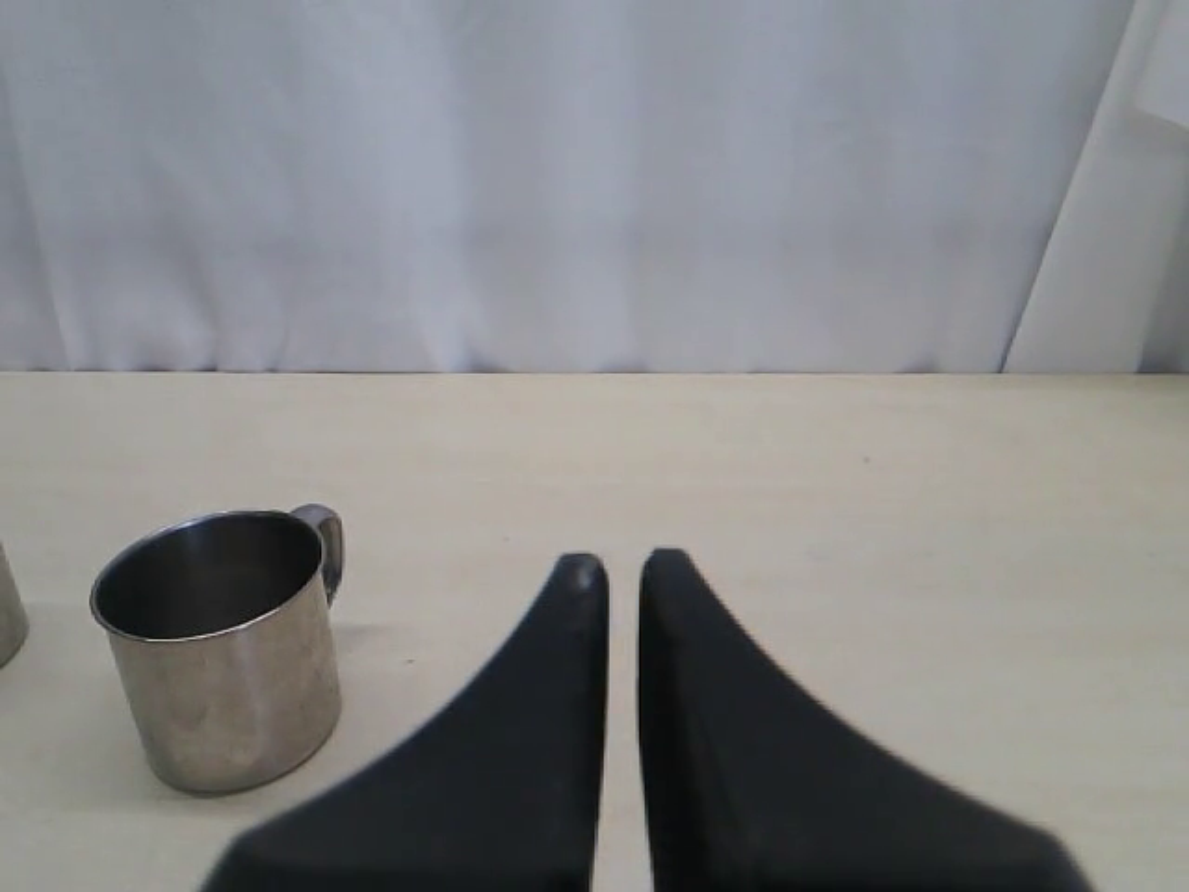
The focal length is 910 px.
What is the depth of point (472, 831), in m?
0.056
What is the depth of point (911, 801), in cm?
6.2
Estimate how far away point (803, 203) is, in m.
0.663
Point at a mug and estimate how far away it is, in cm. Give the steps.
Pixel: (212, 608)
Endpoints: (213, 515), (233, 791)
Size in the image = √((233 − 213)² + (791 − 515)²) = 277 px
Physical size ≈ 11.1 cm
Depth = focal length × physical size ÷ size in the image = 910 × 11.1 ÷ 277 = 36.5 cm
